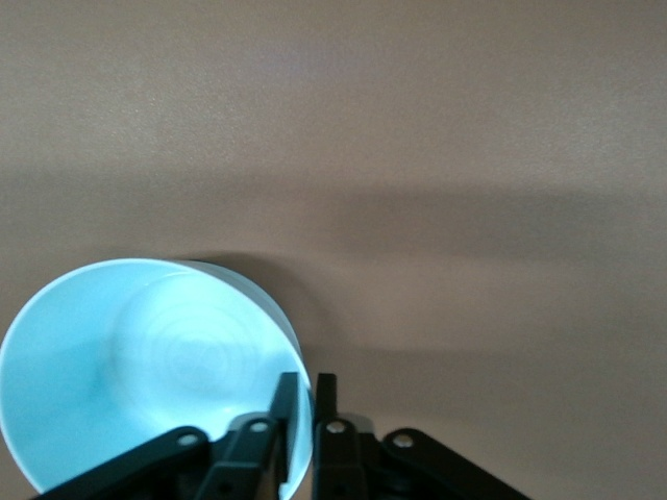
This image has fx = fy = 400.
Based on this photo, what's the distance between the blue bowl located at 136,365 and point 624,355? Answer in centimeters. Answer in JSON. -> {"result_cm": 23.1}
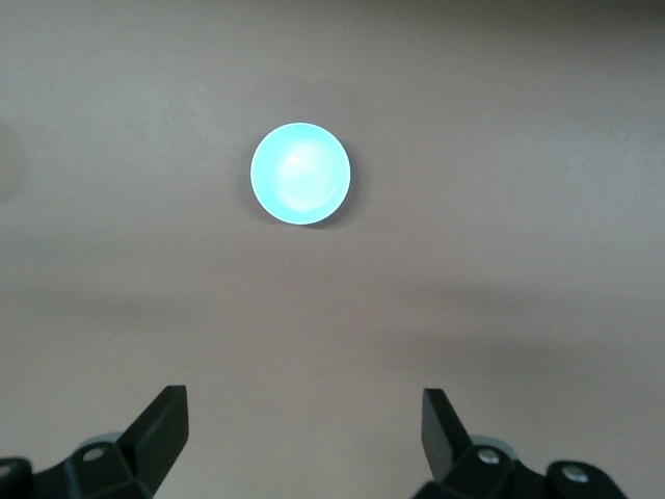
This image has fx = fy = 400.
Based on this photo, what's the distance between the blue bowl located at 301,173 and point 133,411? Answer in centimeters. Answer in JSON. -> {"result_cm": 42.1}
